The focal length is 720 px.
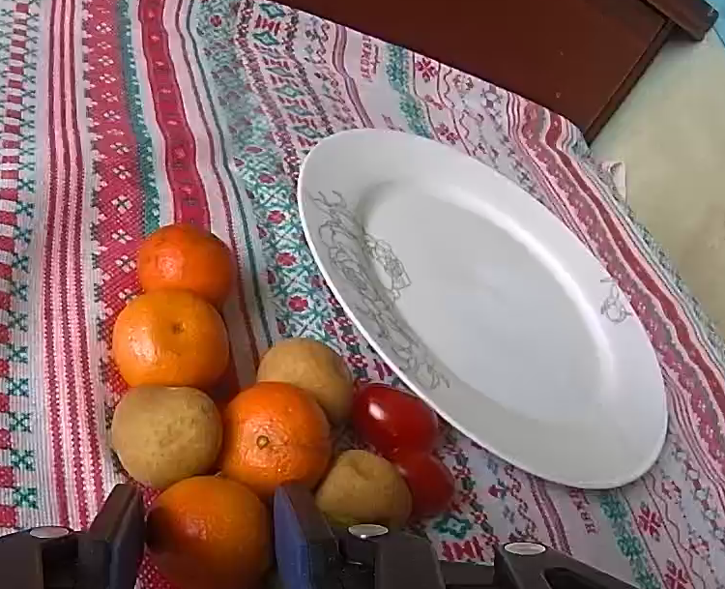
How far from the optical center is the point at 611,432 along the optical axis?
0.973 feet

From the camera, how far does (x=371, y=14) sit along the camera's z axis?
1.430 ft

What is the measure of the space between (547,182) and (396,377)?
269mm

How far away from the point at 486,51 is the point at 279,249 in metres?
0.284

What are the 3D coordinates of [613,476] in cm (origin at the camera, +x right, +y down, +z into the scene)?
(10.2, 6.9, 26.9)

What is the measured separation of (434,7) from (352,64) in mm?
73

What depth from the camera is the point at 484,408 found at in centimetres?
26.0

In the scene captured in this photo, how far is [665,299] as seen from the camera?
43.8 centimetres

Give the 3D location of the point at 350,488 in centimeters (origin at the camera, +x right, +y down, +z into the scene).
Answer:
(-0.2, 5.2, 18.8)

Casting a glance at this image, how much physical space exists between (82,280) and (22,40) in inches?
5.84

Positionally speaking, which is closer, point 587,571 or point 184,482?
point 587,571

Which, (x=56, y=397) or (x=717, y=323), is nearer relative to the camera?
(x=56, y=397)

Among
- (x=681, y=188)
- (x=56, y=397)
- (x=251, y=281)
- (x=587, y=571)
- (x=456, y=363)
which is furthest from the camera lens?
(x=681, y=188)

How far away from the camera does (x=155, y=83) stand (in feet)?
1.024

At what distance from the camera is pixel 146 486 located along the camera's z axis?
0.172m

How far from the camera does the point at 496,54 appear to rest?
48.7 cm

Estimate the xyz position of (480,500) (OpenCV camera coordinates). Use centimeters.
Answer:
(4.3, 7.0, 24.2)

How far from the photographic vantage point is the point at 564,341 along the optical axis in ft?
1.103

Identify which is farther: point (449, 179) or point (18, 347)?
point (449, 179)

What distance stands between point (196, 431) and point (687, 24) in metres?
0.504

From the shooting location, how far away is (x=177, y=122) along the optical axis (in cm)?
29.7

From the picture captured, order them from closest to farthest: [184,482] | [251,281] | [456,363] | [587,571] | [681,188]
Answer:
1. [587,571]
2. [184,482]
3. [251,281]
4. [456,363]
5. [681,188]

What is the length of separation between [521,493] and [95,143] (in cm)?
20.5
